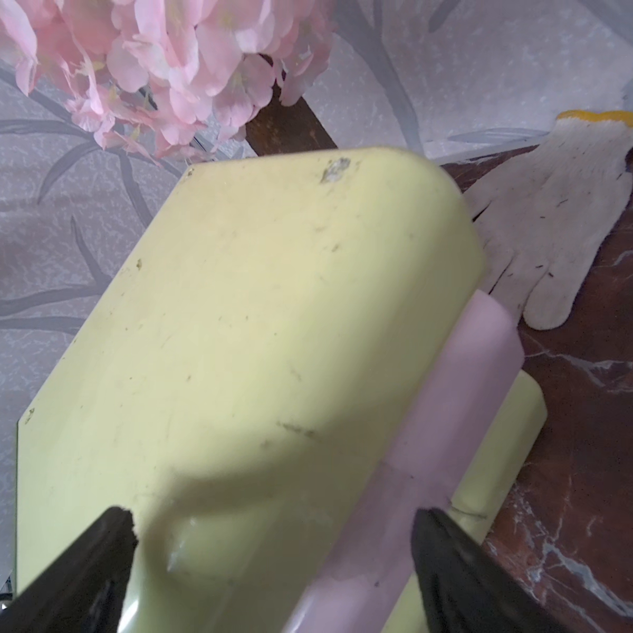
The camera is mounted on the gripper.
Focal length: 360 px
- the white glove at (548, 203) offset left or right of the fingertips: right by 24.2 cm
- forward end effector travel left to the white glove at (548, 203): 26.3 cm
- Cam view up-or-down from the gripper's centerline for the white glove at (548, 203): up
